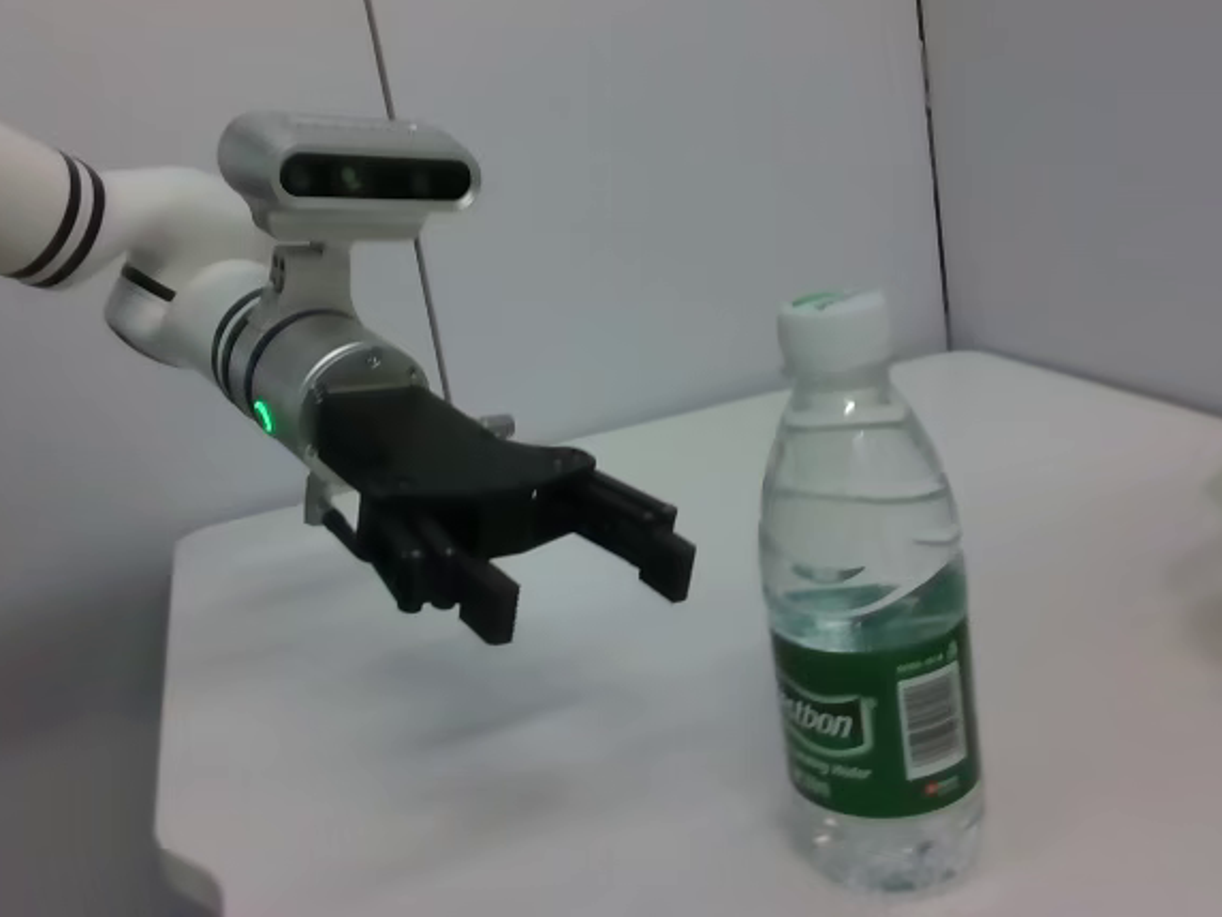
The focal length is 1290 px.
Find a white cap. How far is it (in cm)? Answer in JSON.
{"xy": [834, 334], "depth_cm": 35.6}
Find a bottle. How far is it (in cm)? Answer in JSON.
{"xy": [862, 569], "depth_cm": 36.8}
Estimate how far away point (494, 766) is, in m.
0.510
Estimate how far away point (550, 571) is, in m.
0.697
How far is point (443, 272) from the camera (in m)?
0.892
